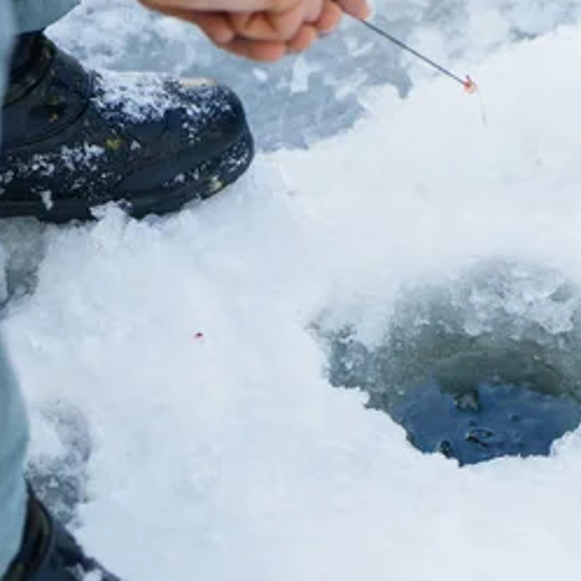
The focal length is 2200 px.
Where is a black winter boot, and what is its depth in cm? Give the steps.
Position in the image: (110, 141)
Endpoints: (3, 138), (253, 143)
Apparent span = √((253 − 3)² + (143 − 138)²) = 250 px
True span ≈ 17.6 cm
Depth = focal length × true span / apparent span = 2200 × 17.6 / 250 = 154.9 cm
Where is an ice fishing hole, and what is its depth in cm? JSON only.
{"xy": [479, 362], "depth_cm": 155.3}
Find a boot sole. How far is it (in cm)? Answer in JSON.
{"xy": [138, 201], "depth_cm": 155.5}
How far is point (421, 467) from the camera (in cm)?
141.0
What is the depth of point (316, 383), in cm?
145.3
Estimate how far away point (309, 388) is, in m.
1.448
